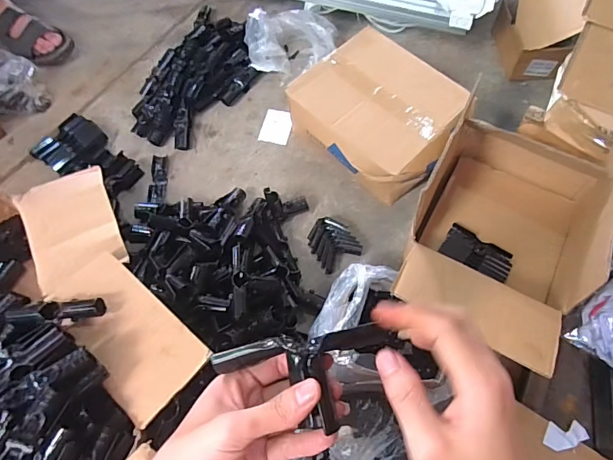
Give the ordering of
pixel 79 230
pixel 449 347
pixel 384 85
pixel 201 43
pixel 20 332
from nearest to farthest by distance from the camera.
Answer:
pixel 449 347 < pixel 20 332 < pixel 79 230 < pixel 384 85 < pixel 201 43

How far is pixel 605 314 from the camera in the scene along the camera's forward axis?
68.6 centimetres

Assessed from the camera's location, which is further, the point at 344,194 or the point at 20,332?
the point at 344,194

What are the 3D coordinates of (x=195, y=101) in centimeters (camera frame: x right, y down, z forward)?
(-25.2, -29.9, 105.4)

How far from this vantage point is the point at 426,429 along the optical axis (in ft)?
0.830

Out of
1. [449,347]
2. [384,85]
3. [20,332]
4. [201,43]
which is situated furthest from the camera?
[201,43]

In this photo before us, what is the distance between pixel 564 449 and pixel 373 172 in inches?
23.17

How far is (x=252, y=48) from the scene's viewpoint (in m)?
1.063

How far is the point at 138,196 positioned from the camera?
972mm

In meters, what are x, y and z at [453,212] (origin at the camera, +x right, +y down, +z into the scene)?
(0.300, -0.034, 0.857)

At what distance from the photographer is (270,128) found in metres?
1.048

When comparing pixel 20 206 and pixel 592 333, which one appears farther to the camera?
pixel 20 206

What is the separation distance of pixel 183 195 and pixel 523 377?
747 mm

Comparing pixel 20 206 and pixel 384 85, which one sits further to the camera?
pixel 384 85

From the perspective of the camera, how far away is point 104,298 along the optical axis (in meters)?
0.705

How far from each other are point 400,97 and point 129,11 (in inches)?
32.55

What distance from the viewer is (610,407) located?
0.689m

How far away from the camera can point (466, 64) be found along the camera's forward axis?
110.9 centimetres

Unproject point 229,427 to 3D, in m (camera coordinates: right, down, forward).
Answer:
(-0.047, 0.123, 0.278)

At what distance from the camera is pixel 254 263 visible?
85.2 centimetres

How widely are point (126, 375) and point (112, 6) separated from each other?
106.7 cm

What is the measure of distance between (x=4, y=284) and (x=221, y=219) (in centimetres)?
40.5

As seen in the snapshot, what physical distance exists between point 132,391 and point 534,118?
2.788 ft
